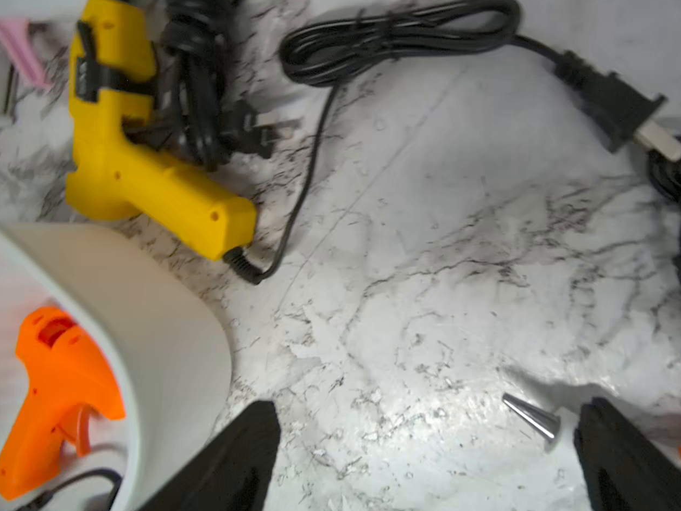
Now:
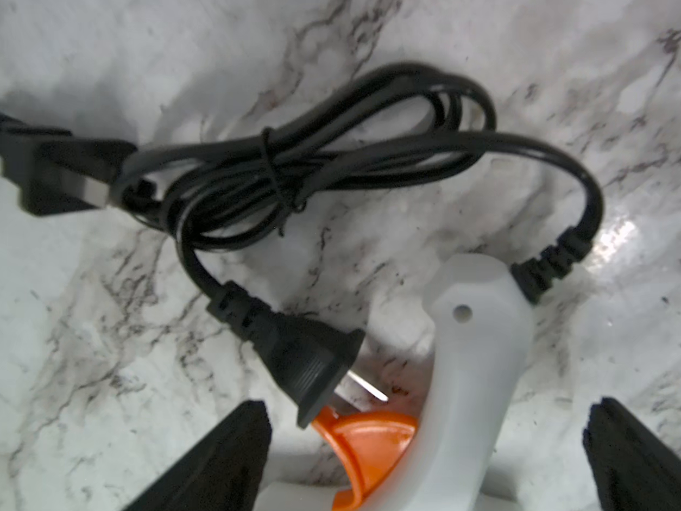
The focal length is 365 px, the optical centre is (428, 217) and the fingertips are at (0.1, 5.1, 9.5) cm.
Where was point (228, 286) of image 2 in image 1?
out of view
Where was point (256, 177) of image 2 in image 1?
out of view
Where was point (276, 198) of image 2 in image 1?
out of view
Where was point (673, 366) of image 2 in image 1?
out of view
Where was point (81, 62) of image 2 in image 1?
[638, 47]
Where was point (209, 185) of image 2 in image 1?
out of view
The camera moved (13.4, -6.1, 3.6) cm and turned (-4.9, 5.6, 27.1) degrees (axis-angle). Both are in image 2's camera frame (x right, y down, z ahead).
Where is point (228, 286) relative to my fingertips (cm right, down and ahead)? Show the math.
In image 1: out of view, so can't triangulate
Depth by eye ≈ 10.8 cm
Right of the camera = (x - centre x) · depth / focal length = (228 - 428) · 10.8 / 365 = -5.9 cm
Down from the camera = (y - centre y) · depth / focal length = (286 - 217) · 10.8 / 365 = 2.0 cm
Offset = (right, down, depth) - fingertips = (-5.9, 2.0, 10.8) - (0.1, 5.1, 9.5) = (-6.0, -3.1, 1.3) cm
Is that point where the fingertips would close? no
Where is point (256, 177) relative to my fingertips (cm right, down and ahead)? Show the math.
In image 1: out of view, so can't triangulate
Depth by eye ≈ 9.8 cm
Right of the camera = (x - centre x) · depth / focal length = (256 - 428) · 9.8 / 365 = -4.6 cm
Down from the camera = (y - centre y) · depth / focal length = (177 - 217) · 9.8 / 365 = -1.1 cm
Offset = (right, down, depth) - fingertips = (-4.6, -1.1, 9.8) - (0.1, 5.1, 9.5) = (-4.7, -6.2, 0.3) cm
Is that point where the fingertips would close? no
